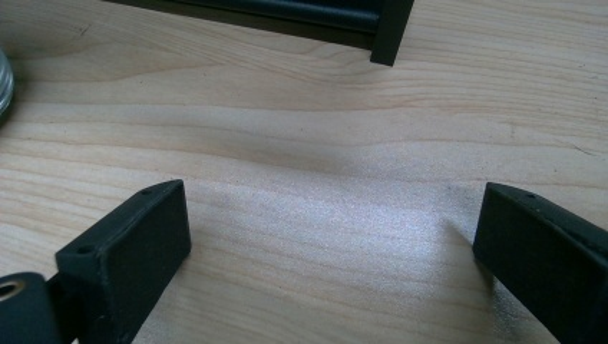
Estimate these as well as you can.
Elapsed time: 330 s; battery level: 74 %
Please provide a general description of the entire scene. The view looks down on a pale wooden surface, with two dark gripper fingers entering from the lower left and lower right. A black object with a straight edge is partly visible at the top, and part of a clear, rounded object appears at the left edge. The area between the gripper fingers is empty.
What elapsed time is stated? 330 s
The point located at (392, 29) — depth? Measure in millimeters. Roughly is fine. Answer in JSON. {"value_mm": 144}
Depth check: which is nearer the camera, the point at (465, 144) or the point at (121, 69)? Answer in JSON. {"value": "point at (465, 144)"}
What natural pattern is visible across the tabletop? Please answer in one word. Woodgrain
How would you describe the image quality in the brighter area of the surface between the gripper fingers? The brighter area appears noticeably grainy and speckled.
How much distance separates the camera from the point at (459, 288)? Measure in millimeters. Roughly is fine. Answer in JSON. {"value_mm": 115}
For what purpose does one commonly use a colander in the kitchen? Draining water from food
